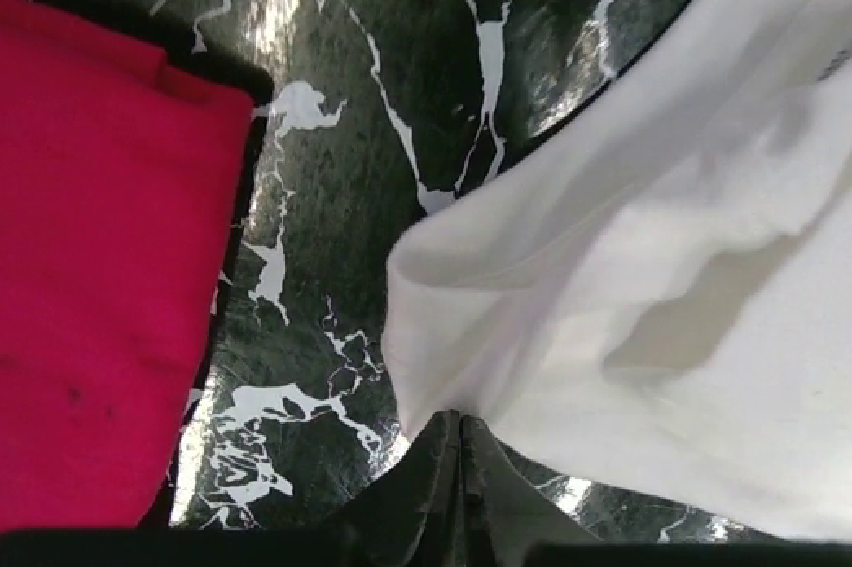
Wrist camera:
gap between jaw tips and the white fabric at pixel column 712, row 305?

6.4 cm

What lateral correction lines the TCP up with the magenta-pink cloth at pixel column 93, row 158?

6.4 cm left

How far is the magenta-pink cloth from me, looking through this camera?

11.0 cm

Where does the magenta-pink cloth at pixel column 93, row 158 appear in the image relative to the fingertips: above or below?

above

